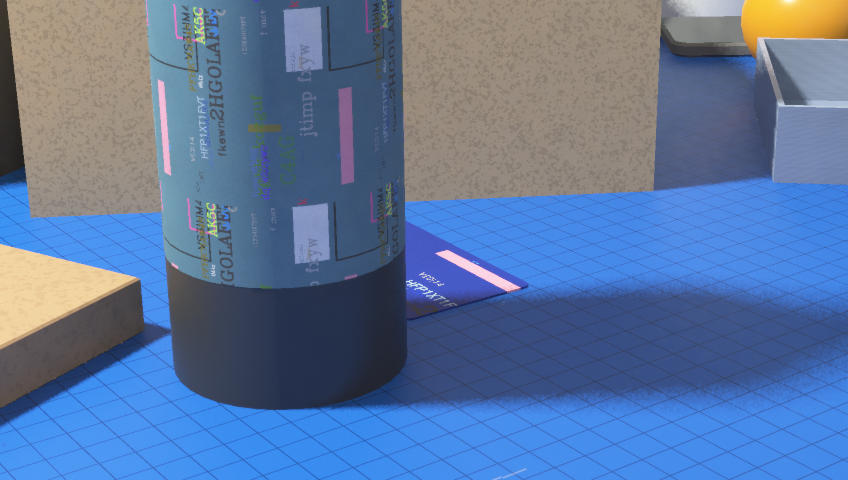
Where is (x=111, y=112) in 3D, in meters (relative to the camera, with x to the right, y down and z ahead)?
(-0.126, -0.051, 0.613)

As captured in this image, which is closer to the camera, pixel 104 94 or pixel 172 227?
pixel 172 227

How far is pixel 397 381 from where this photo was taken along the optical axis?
480 mm

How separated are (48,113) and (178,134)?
0.186m

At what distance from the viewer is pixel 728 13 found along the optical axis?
3.126ft

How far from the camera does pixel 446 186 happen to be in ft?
2.092

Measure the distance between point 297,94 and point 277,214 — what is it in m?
0.036

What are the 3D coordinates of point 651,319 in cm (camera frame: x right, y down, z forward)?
(7.8, 2.7, 52.2)

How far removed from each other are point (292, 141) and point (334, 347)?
0.219 feet

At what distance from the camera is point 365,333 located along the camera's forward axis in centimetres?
46.5

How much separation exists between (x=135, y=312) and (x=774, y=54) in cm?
38.5

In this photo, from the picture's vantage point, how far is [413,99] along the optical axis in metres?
0.623

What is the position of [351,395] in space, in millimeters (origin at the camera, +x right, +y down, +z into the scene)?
(-22, 48, 468)

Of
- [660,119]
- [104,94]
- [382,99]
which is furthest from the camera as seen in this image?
[660,119]

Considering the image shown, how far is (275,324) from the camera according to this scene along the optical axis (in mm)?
452

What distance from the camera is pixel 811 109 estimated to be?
0.642 meters

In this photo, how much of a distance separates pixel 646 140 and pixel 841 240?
0.094m

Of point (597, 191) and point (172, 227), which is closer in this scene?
point (172, 227)

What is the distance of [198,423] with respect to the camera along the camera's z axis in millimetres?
455

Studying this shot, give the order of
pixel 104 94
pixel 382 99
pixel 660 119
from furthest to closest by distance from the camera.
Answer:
pixel 660 119, pixel 104 94, pixel 382 99

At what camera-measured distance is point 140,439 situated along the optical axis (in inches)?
17.56

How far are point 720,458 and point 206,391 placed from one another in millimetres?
156

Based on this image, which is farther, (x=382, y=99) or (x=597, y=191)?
(x=597, y=191)
